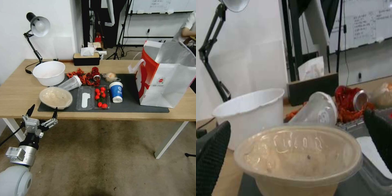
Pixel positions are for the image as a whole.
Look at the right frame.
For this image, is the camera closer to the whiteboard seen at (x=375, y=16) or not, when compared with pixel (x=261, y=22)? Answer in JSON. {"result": false}
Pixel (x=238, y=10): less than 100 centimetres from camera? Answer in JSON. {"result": true}
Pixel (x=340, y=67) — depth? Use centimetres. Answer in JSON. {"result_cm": 295.3}
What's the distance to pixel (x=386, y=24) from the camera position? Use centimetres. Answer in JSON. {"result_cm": 266.7}
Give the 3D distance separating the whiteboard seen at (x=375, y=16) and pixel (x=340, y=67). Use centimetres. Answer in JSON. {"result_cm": 77.0}
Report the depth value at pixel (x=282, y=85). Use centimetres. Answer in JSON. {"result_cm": 77.5}
